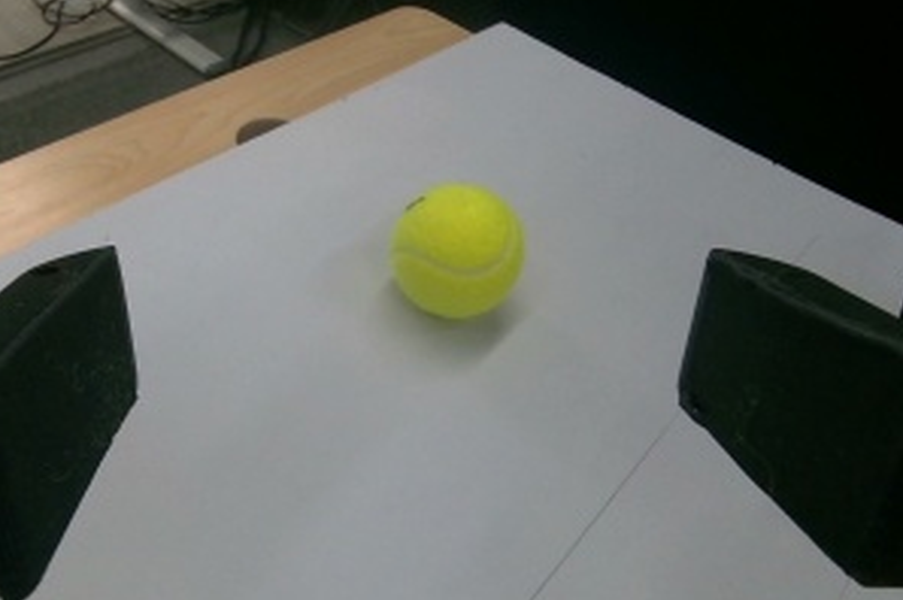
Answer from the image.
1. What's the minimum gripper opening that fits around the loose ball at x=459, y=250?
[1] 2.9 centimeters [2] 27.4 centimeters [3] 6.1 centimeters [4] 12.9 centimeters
[3]
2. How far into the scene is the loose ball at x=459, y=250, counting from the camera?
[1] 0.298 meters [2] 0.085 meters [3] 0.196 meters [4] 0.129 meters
[1]
